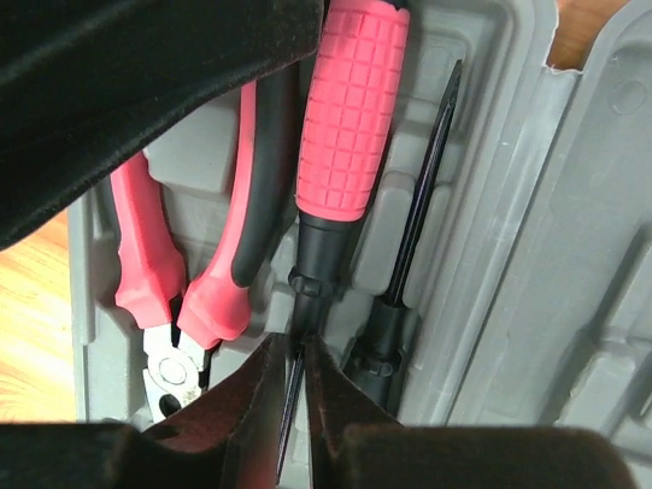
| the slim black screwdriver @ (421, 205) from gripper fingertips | 59 millimeters |
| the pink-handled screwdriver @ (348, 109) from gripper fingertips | 73 millimeters |
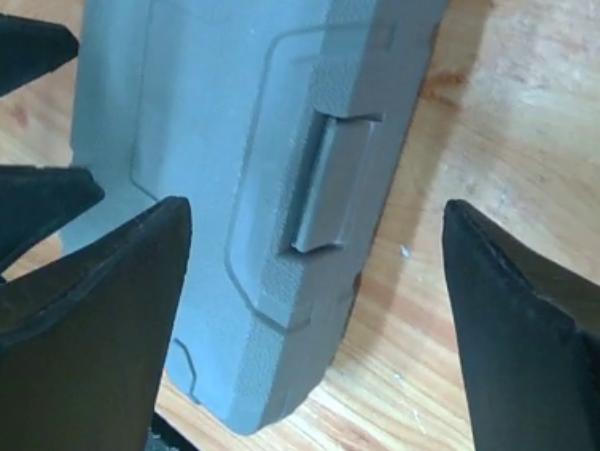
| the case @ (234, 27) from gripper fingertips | 59 millimeters |
